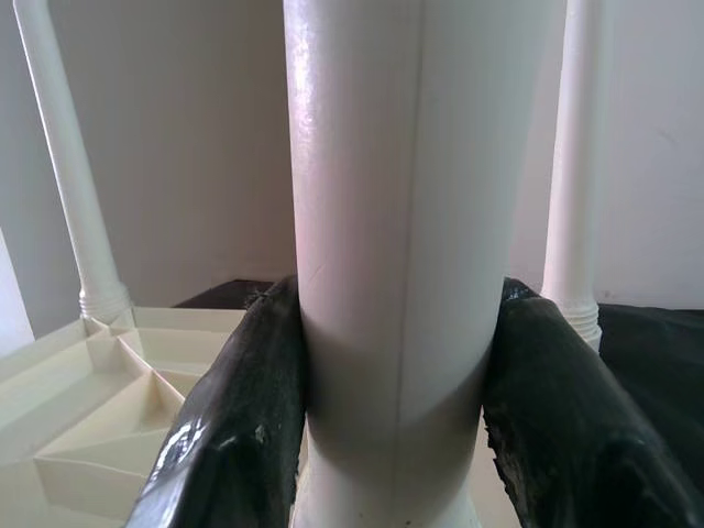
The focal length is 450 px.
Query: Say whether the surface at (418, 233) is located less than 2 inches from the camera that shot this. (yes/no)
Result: no
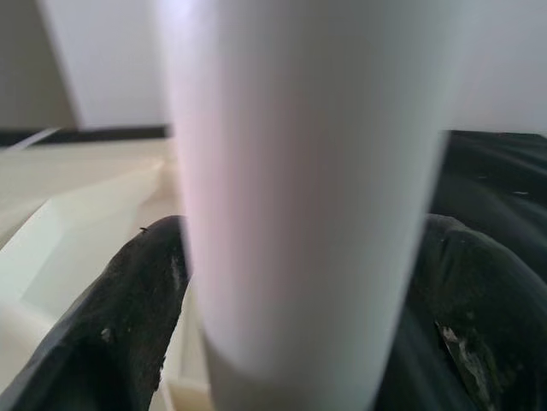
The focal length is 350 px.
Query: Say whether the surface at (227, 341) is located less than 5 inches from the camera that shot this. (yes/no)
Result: yes
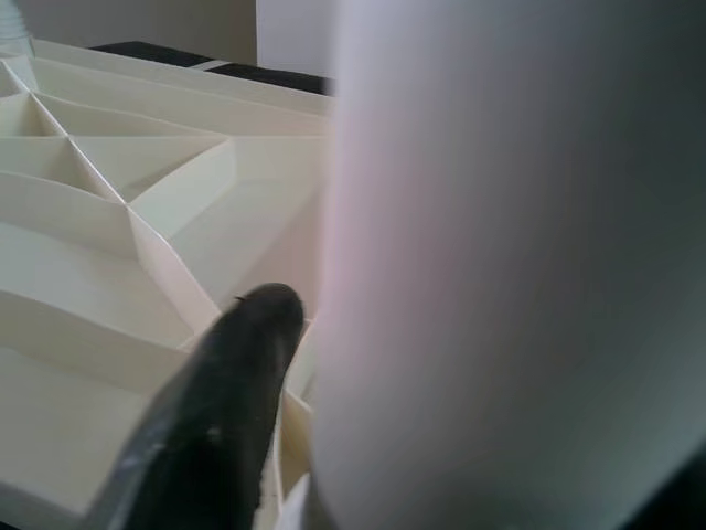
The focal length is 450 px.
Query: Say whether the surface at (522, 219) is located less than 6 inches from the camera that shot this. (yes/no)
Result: yes
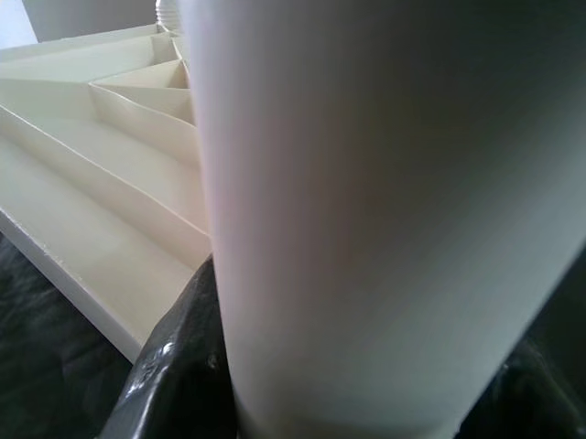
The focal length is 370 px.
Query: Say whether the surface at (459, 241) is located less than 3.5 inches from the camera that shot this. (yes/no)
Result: yes
